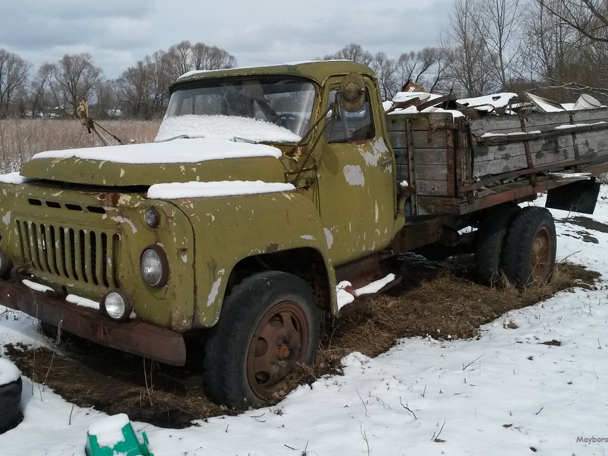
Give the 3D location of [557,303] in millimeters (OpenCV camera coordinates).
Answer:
(2297, 687, 5753)

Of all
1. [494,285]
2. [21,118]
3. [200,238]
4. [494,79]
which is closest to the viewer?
[200,238]

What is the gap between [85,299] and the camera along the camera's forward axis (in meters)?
3.31

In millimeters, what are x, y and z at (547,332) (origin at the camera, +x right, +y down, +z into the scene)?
(1854, 796, 4838)

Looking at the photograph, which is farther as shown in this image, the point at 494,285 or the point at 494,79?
the point at 494,79

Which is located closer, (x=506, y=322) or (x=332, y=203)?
(x=332, y=203)

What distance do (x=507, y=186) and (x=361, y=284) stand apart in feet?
6.34

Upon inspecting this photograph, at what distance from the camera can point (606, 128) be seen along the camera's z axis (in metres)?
7.08

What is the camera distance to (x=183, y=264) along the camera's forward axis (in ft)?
9.69

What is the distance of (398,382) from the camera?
12.4ft

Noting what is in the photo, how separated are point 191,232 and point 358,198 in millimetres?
1670

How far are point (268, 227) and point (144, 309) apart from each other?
2.65ft

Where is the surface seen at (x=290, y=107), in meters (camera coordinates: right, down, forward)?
(-0.09, -0.81, 4.12)

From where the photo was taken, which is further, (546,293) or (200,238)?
(546,293)

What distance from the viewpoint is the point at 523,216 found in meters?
6.03

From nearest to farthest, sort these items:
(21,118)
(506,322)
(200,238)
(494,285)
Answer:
(200,238) → (506,322) → (494,285) → (21,118)

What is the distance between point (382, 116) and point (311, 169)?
1090mm

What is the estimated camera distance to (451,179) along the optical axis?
4.84 m

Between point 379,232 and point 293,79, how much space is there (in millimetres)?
1296

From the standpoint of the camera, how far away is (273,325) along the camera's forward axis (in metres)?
3.60

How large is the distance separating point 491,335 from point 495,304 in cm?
88

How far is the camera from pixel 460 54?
26291mm

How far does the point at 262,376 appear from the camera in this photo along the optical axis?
3621mm
